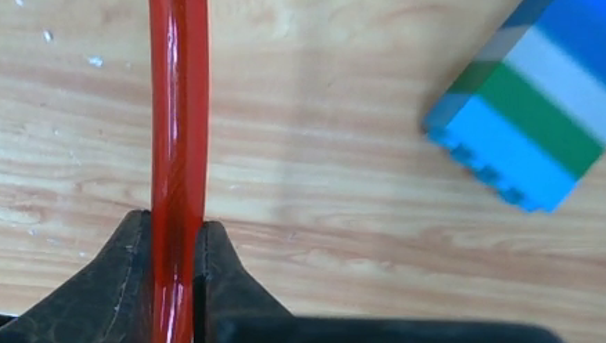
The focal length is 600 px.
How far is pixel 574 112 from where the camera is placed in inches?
11.17

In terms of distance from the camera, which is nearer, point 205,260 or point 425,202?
point 205,260

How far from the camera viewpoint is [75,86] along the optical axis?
27.6 centimetres

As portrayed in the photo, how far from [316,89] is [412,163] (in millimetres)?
62

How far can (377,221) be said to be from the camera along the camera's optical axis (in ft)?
1.02

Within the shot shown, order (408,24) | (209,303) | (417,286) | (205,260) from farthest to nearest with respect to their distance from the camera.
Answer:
(417,286) → (408,24) → (205,260) → (209,303)

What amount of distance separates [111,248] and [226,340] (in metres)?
0.08

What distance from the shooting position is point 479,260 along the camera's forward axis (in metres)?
0.32

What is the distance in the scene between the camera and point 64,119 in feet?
0.91

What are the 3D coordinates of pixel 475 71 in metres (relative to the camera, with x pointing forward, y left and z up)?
(0.293, -0.078, 0.047)

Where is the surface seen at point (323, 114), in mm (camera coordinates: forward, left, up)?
(298, -9, 28)

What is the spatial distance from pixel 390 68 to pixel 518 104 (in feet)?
0.19

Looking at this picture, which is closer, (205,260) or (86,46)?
(205,260)

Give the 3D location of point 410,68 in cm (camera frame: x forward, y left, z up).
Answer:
(30.1, -5.1, 5.0)

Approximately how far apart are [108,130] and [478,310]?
211 millimetres

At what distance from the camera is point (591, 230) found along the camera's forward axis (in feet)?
1.08

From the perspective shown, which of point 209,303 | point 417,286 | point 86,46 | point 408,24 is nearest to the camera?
point 209,303

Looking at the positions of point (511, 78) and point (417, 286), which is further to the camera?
point (417, 286)

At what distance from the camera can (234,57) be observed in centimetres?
28.6

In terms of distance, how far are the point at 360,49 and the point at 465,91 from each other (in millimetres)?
52

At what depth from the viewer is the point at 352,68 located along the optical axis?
0.973 ft

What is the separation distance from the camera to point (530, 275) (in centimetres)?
33.0

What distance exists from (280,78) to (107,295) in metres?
0.21
